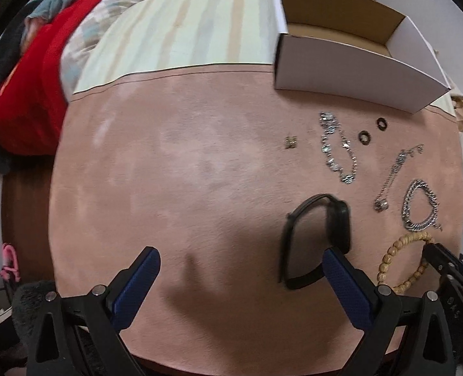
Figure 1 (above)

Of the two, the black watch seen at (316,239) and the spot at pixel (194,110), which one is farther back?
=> The spot at pixel (194,110).
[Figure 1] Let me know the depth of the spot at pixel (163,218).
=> Approx. 16.2 cm.
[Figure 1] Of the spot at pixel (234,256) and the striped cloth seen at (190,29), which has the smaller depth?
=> The spot at pixel (234,256).
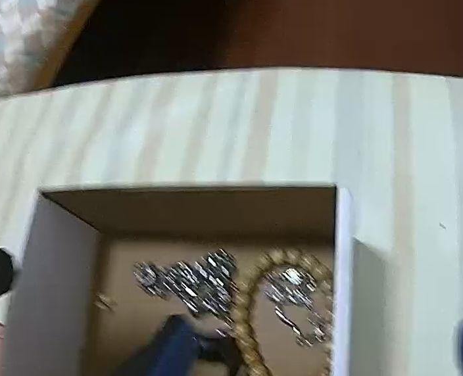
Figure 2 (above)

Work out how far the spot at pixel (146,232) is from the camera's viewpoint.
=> Approx. 26.2 cm.
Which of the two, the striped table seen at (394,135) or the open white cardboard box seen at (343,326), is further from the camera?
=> The striped table.
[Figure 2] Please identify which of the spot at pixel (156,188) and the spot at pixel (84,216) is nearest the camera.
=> The spot at pixel (156,188).
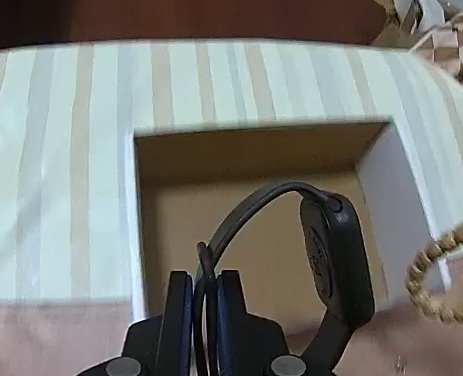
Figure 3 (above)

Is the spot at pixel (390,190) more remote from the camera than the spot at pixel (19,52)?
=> No.
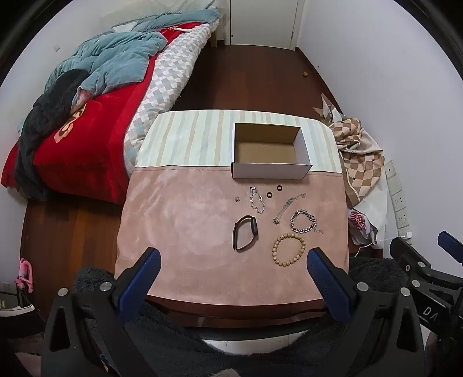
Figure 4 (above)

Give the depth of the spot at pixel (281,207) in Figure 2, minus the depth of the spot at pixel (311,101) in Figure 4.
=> -103.1 cm.
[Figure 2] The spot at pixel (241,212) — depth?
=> Approx. 20.9 cm.
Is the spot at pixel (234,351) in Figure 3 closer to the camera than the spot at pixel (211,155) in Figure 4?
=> Yes.
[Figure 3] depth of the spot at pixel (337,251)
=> Approx. 11.4 cm.
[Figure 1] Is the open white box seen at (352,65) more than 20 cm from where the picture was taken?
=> No.
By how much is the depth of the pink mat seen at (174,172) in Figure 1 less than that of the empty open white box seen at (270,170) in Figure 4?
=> 22.9 cm.
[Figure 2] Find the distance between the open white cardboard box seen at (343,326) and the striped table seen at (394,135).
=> Approx. 14.9 cm.
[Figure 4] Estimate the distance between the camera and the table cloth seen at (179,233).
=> Approx. 37.9 cm.
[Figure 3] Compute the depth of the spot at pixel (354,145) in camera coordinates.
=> Approx. 30.4 cm.
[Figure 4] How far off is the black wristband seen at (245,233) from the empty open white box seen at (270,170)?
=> Approx. 14.9 cm.
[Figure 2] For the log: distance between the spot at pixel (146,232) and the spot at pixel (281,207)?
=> Approx. 10.5 cm.
